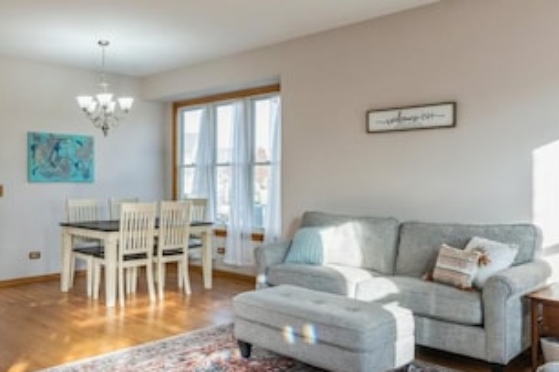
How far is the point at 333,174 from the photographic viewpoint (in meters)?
5.14

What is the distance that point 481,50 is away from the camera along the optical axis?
4328mm

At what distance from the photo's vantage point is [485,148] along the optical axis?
4322 millimetres

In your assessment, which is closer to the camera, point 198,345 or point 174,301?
point 198,345

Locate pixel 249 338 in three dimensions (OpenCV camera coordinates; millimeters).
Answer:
(-207, 946, 3307)

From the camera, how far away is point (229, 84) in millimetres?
6012

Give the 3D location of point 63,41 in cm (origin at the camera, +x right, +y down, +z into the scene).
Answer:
(-215, -145, 490)

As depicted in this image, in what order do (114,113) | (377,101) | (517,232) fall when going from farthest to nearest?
(114,113) > (377,101) > (517,232)

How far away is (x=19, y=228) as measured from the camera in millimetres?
5429

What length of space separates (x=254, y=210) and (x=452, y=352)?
116 inches

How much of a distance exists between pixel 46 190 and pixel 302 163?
292 centimetres

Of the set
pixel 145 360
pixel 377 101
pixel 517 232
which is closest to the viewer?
pixel 145 360

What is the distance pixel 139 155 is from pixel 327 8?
3393 millimetres

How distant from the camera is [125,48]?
532 cm

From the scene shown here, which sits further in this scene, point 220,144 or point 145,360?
point 220,144

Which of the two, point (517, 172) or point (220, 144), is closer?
point (517, 172)

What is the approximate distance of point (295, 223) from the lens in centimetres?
536

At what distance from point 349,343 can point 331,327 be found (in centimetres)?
12

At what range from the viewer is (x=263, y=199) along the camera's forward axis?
6154mm

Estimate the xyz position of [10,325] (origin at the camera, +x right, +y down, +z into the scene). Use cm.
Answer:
(-212, 111, 382)

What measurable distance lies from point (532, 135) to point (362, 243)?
1.40 metres

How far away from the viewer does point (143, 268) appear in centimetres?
631

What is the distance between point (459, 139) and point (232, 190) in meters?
2.72
